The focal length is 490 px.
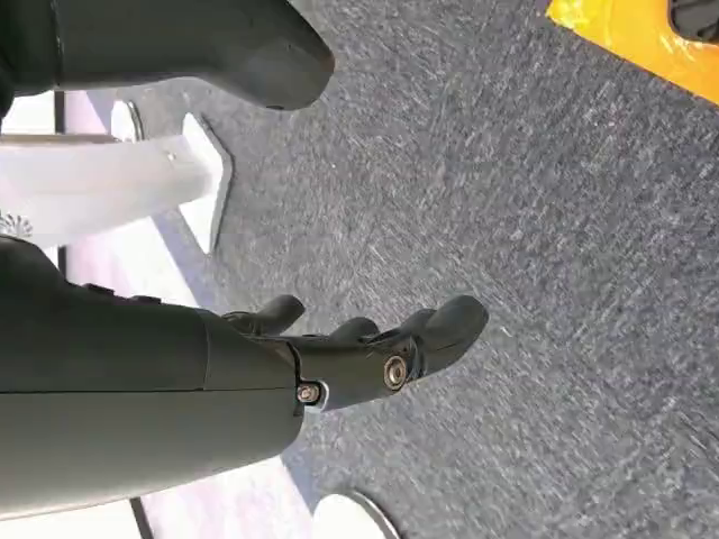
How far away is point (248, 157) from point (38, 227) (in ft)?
1.752

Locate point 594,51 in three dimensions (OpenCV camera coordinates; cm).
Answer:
(27.6, -25.7, 57.5)

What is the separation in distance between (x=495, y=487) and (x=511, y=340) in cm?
25.3

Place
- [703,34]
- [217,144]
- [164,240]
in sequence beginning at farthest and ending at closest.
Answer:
[164,240], [217,144], [703,34]

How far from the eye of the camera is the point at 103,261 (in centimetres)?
243.3

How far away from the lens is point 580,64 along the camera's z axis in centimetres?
59.0

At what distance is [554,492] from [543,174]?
1.473ft

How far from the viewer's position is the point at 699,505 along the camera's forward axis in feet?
1.833

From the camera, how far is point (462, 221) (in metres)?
0.756

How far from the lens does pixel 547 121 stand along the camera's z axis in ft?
2.072

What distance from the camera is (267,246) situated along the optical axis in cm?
122.4

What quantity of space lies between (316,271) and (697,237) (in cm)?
71.9

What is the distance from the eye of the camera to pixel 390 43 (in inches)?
32.38

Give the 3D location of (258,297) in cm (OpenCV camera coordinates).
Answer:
(-26.9, 7.4, 129.3)

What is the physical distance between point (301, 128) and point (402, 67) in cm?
31.0

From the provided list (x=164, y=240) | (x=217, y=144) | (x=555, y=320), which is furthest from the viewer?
(x=164, y=240)

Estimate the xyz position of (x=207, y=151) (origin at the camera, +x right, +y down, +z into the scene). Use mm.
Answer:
(-429, -333, 1358)

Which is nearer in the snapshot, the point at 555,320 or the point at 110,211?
the point at 555,320

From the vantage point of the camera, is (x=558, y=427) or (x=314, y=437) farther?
(x=314, y=437)

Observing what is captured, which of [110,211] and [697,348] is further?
[110,211]

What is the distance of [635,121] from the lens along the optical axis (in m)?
0.553

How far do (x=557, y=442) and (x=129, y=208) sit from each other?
113.0cm

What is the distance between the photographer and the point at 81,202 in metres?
1.176
